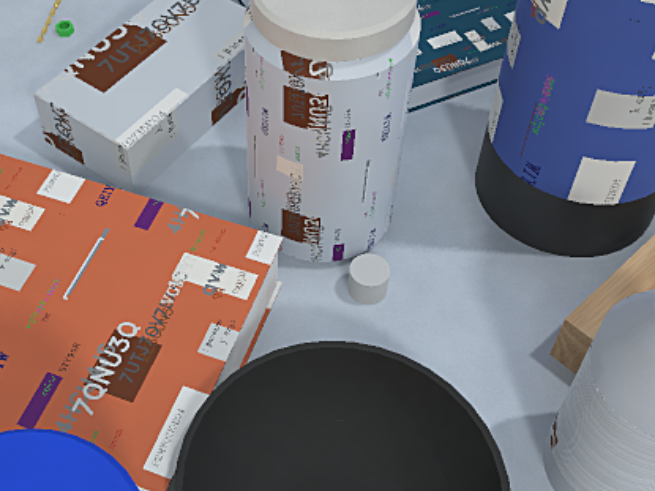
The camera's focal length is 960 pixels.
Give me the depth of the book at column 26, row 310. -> approximately 403 millimeters
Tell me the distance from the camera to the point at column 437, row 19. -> approximately 555 millimeters
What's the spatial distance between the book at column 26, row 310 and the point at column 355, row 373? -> approximately 142 millimeters
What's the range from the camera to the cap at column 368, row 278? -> approximately 447 millimeters
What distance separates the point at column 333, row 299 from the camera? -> approximately 458 millimeters
